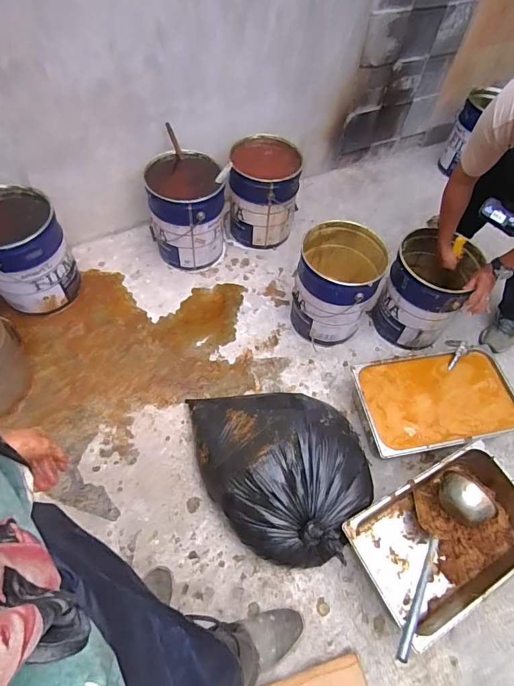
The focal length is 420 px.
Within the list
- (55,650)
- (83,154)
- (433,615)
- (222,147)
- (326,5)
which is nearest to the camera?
(55,650)

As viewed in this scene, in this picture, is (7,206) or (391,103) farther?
(391,103)

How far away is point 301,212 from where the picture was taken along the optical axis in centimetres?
182.2

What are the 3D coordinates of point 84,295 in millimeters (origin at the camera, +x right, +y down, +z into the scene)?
(-618, -170, 1546)

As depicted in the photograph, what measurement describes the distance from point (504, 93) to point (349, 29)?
2.350ft

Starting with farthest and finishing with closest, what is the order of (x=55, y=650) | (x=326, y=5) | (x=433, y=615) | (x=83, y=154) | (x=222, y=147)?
(x=222, y=147) → (x=83, y=154) → (x=326, y=5) → (x=433, y=615) → (x=55, y=650)

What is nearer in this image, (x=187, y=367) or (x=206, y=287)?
(x=187, y=367)

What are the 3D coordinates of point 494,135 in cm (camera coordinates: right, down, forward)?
(55.6, -48.6, 96.2)

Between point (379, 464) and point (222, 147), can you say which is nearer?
point (379, 464)

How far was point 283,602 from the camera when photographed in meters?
1.095

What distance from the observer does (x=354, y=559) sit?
1151 mm

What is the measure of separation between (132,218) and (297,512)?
50.09 inches

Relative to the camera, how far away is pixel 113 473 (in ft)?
4.115

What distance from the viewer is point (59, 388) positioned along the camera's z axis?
54.38 inches

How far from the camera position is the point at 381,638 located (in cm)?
106.4

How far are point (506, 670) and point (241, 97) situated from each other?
6.004 ft

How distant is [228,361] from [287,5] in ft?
3.651

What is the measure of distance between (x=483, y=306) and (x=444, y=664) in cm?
93.9

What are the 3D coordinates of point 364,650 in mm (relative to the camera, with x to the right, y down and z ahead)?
(267, 759, 1044)

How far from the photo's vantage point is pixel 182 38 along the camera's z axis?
123.2 cm

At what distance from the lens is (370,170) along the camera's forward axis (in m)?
1.945

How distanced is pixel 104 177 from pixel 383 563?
1529 millimetres

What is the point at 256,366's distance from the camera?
1461mm
